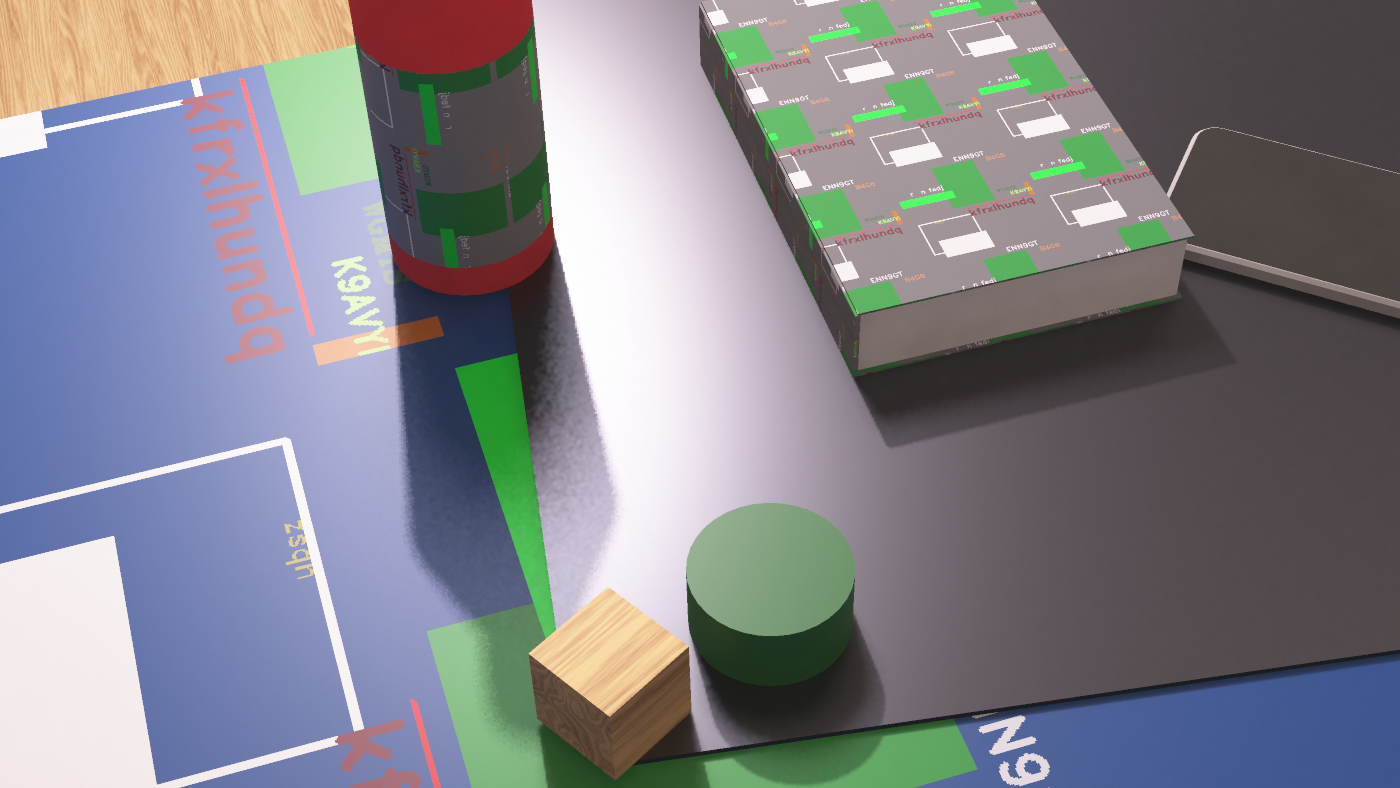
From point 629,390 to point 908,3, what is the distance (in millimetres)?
225

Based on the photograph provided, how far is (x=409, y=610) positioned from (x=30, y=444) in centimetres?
16.8

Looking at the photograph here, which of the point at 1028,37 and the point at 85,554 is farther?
the point at 1028,37

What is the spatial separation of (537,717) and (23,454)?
0.759 ft

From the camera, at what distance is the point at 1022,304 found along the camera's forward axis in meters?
0.82

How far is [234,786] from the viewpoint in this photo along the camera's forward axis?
700mm

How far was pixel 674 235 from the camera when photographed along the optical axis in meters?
0.87

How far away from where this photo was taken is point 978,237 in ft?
2.68

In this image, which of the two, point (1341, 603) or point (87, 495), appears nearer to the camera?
point (1341, 603)

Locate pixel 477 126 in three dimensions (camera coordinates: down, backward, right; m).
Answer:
(-0.098, -0.789, -0.081)

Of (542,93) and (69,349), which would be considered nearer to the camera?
(69,349)

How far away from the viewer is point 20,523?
778mm

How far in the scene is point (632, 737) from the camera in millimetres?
689

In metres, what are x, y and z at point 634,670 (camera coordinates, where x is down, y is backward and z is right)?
(0.087, -0.681, -0.021)

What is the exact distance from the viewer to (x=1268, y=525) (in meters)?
0.76

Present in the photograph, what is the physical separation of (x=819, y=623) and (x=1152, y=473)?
153 mm

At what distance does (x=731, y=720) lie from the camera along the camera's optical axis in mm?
711
